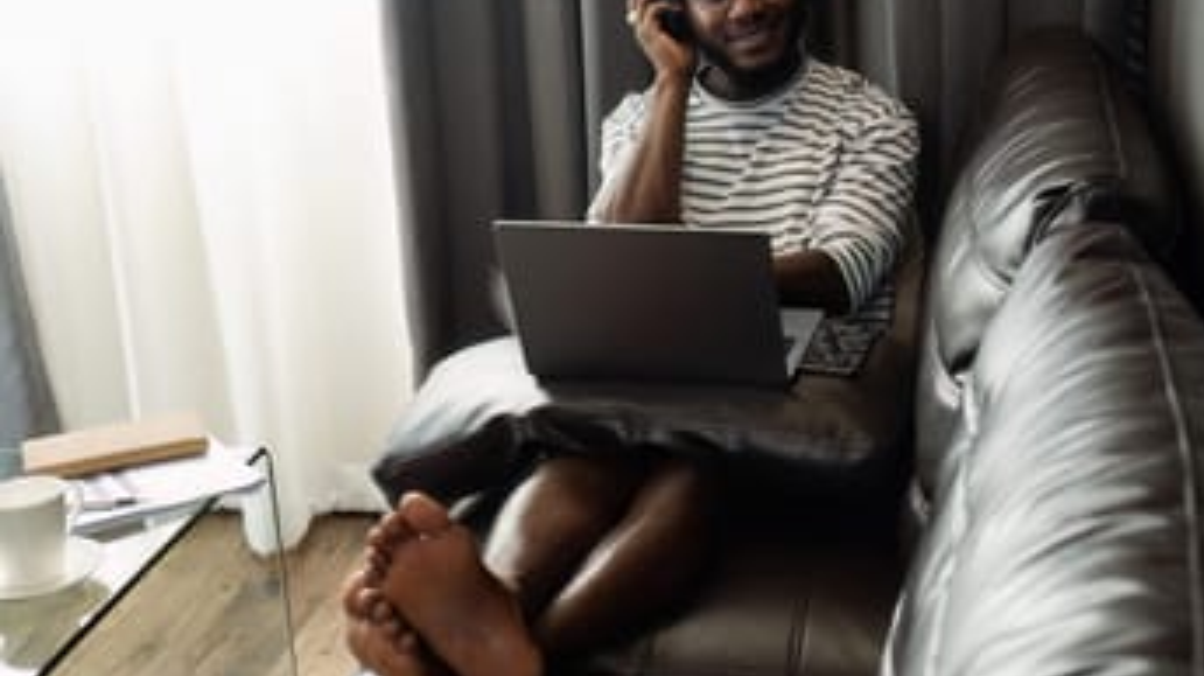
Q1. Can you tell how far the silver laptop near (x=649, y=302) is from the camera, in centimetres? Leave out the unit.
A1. 251.6

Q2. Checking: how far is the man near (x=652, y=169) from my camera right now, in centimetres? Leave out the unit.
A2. 286.1

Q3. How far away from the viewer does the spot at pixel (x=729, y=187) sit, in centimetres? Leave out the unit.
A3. 294.6

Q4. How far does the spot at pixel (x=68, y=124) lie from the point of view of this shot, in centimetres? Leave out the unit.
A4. 331.8

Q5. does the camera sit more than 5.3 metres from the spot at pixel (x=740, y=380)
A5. nope

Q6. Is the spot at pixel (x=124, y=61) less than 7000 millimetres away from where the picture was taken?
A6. yep

